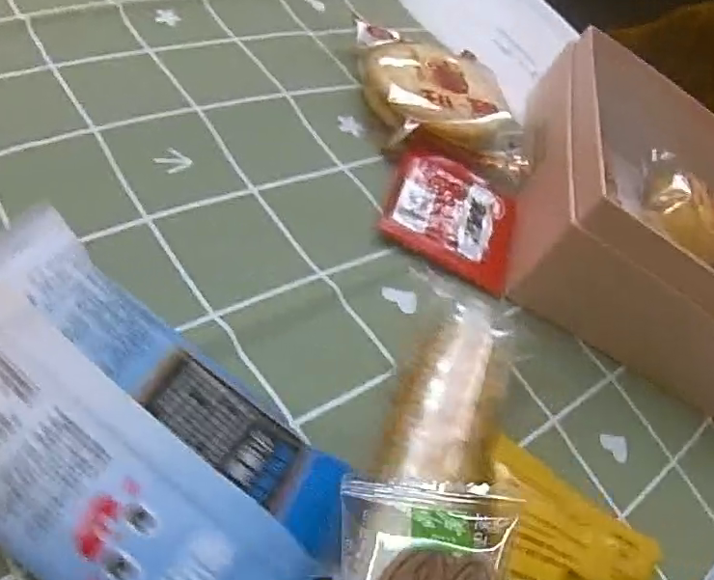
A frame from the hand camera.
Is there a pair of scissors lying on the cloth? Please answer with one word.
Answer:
No
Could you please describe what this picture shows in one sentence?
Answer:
Several wrapped snacks and colourful packets lie on a green cloth with a white grid pattern, beside an open pink box with a wrapped item inside.
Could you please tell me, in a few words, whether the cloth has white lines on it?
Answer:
Yes, it does.
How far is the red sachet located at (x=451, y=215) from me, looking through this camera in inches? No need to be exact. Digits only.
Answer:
13
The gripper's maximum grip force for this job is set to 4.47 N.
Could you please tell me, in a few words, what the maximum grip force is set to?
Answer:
4.47 N
